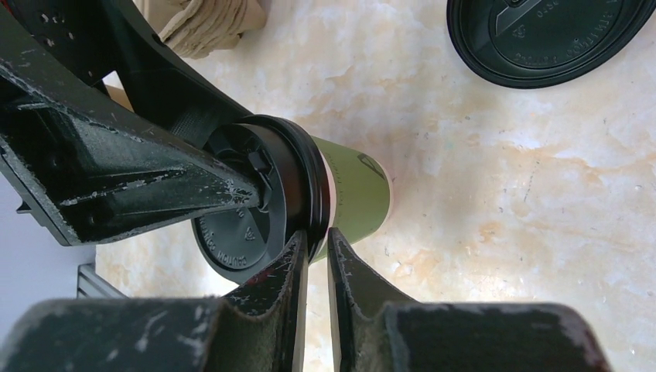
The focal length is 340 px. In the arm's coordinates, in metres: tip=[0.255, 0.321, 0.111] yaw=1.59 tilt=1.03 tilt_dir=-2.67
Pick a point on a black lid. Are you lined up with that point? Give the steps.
Black lid: pixel (529, 43)
Where the gripper would land if it went straight down: (410, 220)
Error right in the image ≈ 0.075 m
Error up in the image ≈ 0.102 m
Image right, in the arm's axes = (cos(yaw), sin(yaw)) = (cos(1.59), sin(1.59)) = (-0.019, 1.000)
Image up, in the arm's axes = (-sin(yaw), cos(yaw)) = (-1.000, -0.019)
Move = error right × image right + error up × image up = 0.075 × (-0.019, 1.000) + 0.102 × (-1.000, -0.019) = (-0.103, 0.073) m
Target = tip + move = (0.255, 0.321) + (-0.103, 0.073) = (0.152, 0.394) m
Length of the move = √((-0.103)² + 0.073²) = 0.126 m
Lined up (within 0.02 m)? 0.126 ≥ 0.02, so no
